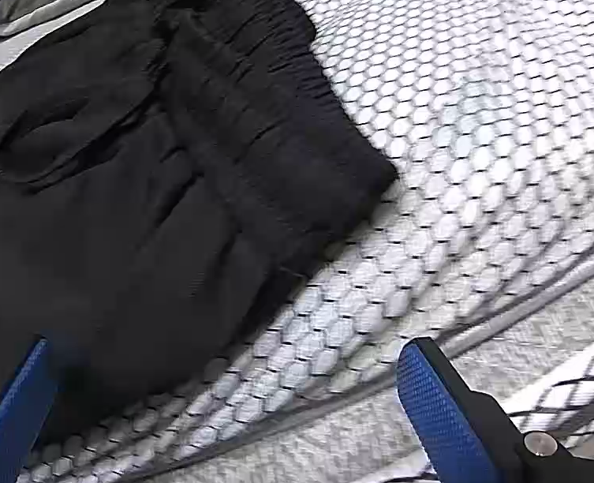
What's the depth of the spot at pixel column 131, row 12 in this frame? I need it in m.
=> It's about 0.368 m away.
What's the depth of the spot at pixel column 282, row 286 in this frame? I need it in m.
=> It's about 0.159 m away.
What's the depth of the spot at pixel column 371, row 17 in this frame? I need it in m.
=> It's about 0.256 m away.
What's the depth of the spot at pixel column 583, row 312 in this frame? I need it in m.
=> It's about 0.158 m away.
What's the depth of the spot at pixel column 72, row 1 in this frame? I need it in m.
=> It's about 0.559 m away.
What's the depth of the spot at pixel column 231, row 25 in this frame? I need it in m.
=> It's about 0.222 m away.
